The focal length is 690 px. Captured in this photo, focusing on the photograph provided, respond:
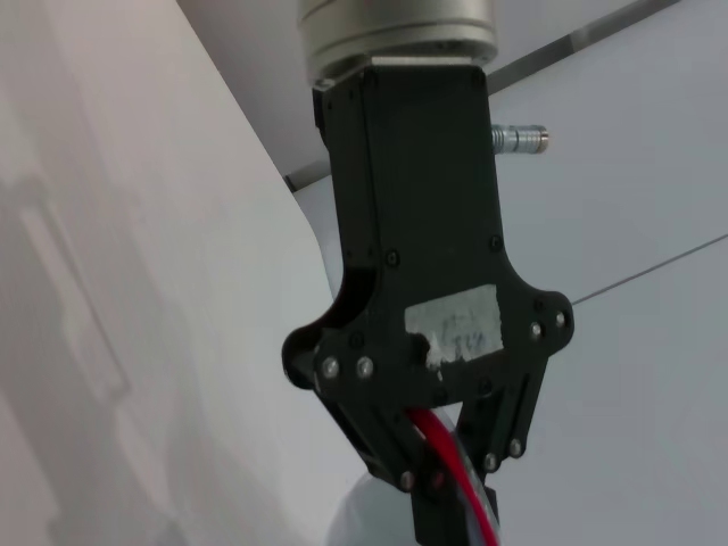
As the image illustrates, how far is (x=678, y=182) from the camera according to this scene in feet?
2.77

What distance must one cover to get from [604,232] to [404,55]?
703mm

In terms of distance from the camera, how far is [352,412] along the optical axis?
170 mm

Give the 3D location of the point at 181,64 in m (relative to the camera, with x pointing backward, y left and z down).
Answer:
(-0.621, 0.170, -0.188)

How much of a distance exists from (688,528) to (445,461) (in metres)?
0.50

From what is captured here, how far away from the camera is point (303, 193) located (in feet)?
3.50

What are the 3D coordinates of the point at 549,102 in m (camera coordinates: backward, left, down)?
(-0.993, -0.256, -0.246)

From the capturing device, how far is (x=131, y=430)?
0.840ft

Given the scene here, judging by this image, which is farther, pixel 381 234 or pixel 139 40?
pixel 139 40

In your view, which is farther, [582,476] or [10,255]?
[582,476]

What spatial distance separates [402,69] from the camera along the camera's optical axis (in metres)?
0.18

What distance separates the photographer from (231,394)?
0.37 m

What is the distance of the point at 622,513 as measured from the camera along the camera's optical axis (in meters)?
0.60

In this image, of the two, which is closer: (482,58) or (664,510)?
(482,58)

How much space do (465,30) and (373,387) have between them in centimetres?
9.2

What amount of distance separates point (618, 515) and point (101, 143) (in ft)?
1.68

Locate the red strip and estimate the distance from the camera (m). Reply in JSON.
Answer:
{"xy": [439, 438], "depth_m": 0.180}

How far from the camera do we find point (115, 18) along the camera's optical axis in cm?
47.6
